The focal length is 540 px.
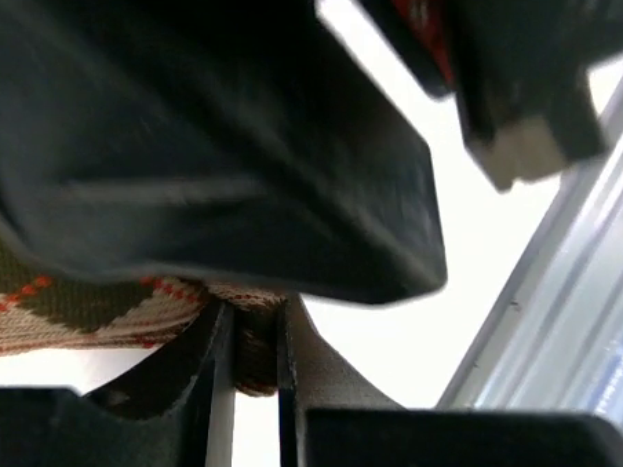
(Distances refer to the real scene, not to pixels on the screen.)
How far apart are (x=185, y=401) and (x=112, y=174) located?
0.105 ft

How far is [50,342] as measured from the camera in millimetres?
113

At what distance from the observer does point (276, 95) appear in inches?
1.68

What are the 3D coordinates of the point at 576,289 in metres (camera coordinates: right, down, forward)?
(0.109, 0.023, 0.226)

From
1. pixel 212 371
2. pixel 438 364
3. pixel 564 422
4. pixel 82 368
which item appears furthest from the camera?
pixel 438 364

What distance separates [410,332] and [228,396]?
0.333ft

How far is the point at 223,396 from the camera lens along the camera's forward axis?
9.7 cm

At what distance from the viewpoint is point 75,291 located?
4.34 inches

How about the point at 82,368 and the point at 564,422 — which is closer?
the point at 564,422

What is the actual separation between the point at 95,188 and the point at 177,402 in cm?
3.0

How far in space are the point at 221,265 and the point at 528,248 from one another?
17.2 centimetres

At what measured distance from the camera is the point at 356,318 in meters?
0.182

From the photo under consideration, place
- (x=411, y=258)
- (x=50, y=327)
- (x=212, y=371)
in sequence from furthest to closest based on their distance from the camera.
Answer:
(x=50, y=327) → (x=212, y=371) → (x=411, y=258)

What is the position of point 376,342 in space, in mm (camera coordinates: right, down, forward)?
(22, 38, 188)

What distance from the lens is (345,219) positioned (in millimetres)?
49

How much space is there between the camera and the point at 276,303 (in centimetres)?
12.7

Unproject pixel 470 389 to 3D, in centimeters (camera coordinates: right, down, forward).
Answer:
(6.2, 6.1, 21.2)

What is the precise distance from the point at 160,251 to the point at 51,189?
0.016 m

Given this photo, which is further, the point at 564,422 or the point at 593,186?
the point at 593,186

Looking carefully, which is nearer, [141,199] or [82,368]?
[141,199]

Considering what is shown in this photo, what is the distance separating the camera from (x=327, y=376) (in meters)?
0.087

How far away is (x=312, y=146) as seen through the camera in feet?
0.149
